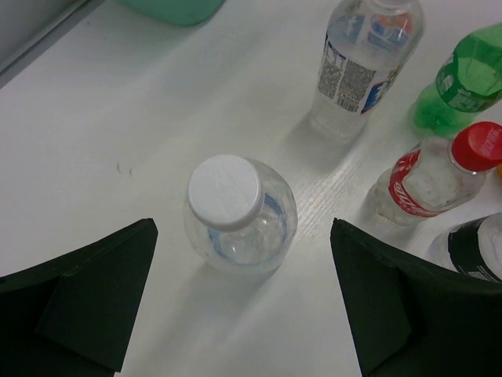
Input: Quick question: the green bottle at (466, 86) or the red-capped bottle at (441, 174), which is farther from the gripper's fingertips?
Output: green bottle
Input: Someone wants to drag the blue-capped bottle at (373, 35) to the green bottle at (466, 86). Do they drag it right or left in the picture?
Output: right
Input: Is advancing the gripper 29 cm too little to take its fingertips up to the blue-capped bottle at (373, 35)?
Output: No
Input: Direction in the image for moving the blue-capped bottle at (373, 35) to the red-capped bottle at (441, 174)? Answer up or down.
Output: down
